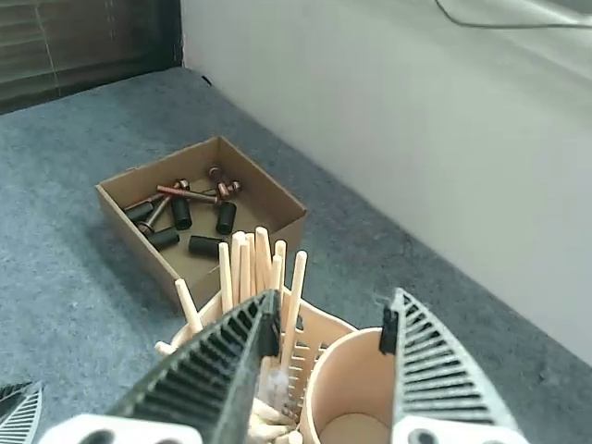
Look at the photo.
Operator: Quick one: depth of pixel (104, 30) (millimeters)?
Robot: Around 584 mm.
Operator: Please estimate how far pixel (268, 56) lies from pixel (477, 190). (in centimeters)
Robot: Just about 30.6 cm.
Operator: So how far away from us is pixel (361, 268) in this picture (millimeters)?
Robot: 456 mm or so.
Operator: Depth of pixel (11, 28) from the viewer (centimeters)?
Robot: About 50.7 cm.
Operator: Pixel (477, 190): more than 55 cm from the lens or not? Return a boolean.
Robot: False
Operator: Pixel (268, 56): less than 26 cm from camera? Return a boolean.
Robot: False
